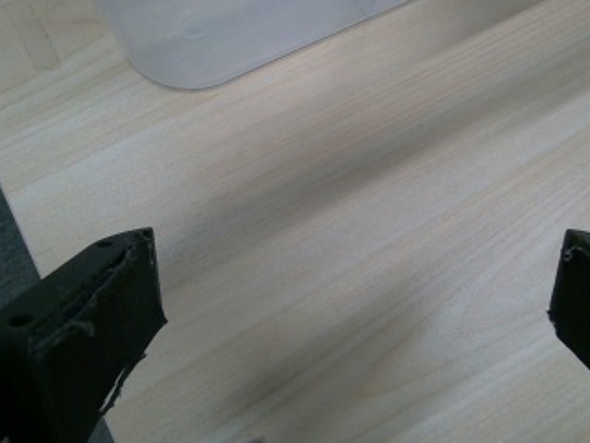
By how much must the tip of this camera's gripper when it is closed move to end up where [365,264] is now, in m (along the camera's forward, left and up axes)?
(0.028, -0.009, -0.008)

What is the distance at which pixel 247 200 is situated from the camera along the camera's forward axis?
146mm

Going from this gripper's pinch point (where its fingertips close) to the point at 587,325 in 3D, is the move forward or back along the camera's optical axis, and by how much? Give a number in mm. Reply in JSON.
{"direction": "back", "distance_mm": 40}

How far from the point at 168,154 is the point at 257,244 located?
4.7 centimetres

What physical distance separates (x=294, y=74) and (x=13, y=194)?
111mm

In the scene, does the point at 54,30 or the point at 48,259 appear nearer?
the point at 48,259

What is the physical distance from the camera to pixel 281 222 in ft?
0.473

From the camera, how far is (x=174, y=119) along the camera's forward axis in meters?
0.153

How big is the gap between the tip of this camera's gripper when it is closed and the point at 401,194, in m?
0.045

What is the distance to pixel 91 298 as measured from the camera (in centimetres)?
7.1

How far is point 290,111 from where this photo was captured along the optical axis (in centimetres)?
15.4

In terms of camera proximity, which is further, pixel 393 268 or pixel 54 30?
pixel 54 30

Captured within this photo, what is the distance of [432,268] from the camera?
141 mm

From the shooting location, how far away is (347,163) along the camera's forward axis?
0.150m

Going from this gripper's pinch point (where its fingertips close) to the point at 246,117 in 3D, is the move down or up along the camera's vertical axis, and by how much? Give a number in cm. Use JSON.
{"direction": "up", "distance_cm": 4.7}

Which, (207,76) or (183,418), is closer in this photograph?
(183,418)

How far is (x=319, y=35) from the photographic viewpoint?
163 mm

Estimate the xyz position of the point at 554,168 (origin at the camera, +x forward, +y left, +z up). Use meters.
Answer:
(0.150, -0.102, 0.021)

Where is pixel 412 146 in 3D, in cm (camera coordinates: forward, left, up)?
(15.2, -4.5, 2.9)

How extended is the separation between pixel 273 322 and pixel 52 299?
8.0 cm

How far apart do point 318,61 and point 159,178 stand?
7.6 cm

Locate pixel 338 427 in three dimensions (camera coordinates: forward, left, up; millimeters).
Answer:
(129, -14, -67)

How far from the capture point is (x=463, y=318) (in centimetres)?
13.7

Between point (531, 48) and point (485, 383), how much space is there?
0.448 ft

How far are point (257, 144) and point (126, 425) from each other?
0.103 metres
